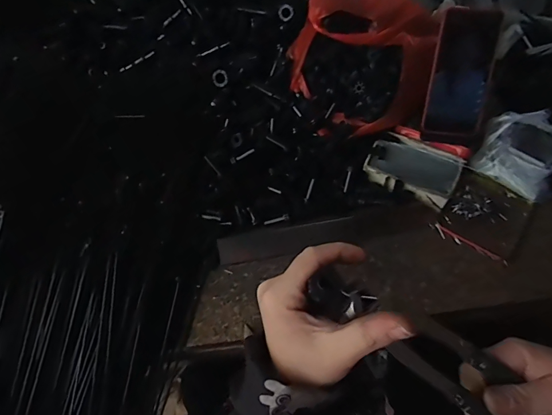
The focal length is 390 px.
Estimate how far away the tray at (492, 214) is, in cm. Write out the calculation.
Opposite edges: (448, 198), (522, 237)
True size ≈ 11.6 cm
Size in the image = √((522 - 448)² + (237 - 198)²) = 84 px
Distance from the camera = focal length × true size / size in the image = 390 × 11.6 / 84 = 53.9 cm
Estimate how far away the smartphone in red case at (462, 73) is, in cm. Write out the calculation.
Opposite edges: (474, 8), (447, 140)
True size ≈ 18.5 cm
Size in the image = √((474 - 447)² + (140 - 8)²) = 135 px
Distance from the camera = focal length × true size / size in the image = 390 × 18.5 / 135 = 53.4 cm
